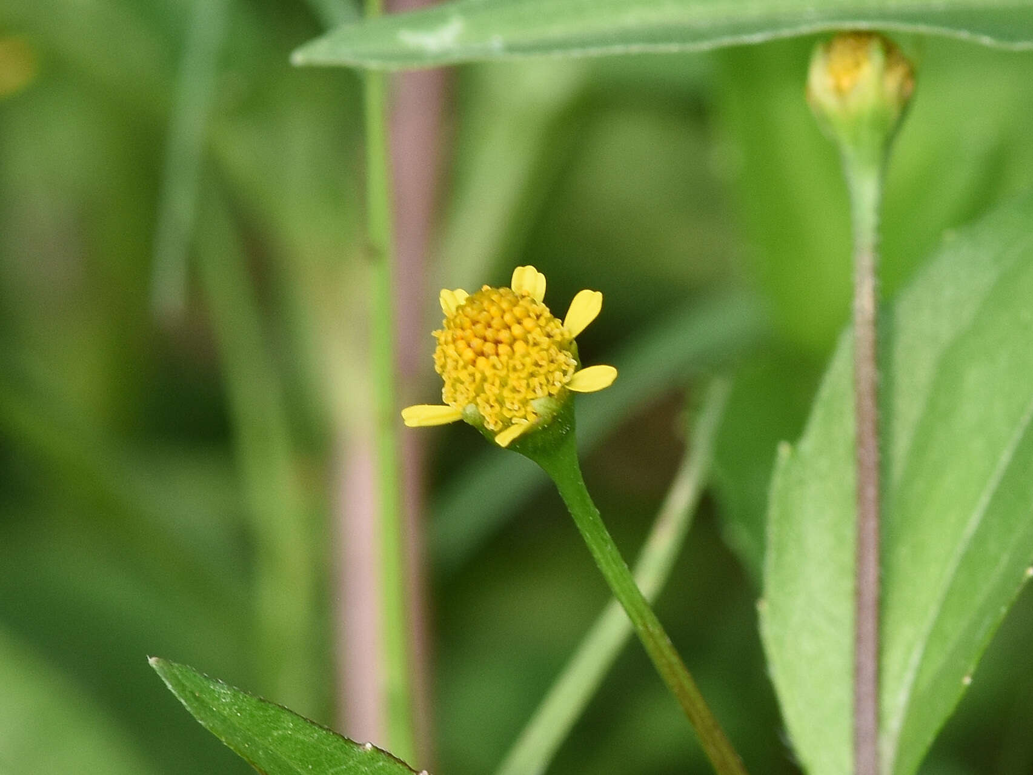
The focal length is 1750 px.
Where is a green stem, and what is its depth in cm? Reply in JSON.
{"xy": [388, 413], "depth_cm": 9.0}
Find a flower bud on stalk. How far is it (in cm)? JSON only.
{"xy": [860, 91], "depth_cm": 7.5}
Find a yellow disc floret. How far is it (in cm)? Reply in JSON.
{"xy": [502, 357], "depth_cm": 7.0}
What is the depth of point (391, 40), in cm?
7.5
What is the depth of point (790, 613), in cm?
7.6
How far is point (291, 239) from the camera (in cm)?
12.3
